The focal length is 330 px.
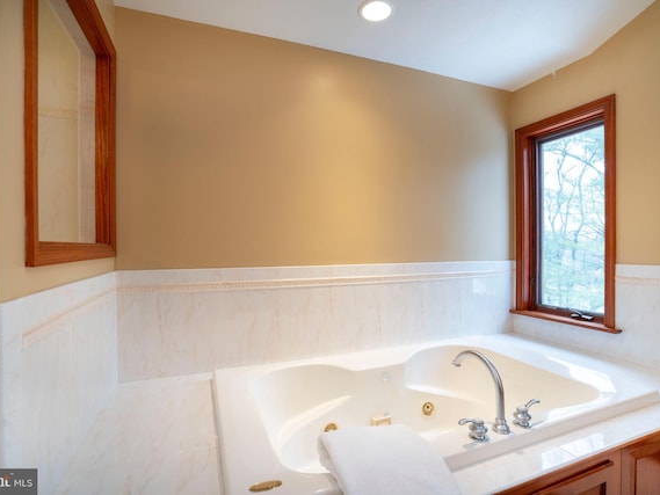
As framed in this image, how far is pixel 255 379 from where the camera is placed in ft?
5.34

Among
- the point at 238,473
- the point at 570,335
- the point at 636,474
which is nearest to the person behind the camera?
the point at 238,473

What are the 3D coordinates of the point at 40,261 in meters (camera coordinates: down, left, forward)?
(0.04, 0.75, 0.86)

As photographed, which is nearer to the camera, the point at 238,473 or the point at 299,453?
the point at 238,473

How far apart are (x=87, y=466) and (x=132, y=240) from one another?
3.11ft

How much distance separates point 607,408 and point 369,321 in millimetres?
1135

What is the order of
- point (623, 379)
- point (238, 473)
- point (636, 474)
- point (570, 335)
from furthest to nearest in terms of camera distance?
point (570, 335)
point (623, 379)
point (636, 474)
point (238, 473)

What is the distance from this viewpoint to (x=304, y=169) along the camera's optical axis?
189 cm

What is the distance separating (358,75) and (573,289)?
6.39 ft

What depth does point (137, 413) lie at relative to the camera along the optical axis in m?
1.34

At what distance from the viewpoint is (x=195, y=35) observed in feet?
5.59

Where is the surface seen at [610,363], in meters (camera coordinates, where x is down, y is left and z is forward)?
(0.65, -1.56, 1.85)

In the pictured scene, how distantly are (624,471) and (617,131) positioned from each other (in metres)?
1.70

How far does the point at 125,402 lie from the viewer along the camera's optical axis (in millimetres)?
1425

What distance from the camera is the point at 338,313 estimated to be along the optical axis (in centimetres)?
197

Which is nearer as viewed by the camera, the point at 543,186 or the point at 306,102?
the point at 306,102

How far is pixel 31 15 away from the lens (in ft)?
2.75

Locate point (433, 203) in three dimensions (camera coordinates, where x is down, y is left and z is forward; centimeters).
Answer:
(-29, -69, 221)

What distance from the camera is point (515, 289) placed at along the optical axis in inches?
97.3

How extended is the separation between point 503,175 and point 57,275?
2.62m

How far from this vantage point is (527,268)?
2.42 m

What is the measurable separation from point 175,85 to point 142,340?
1289 mm

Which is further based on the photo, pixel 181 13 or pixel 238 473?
pixel 181 13
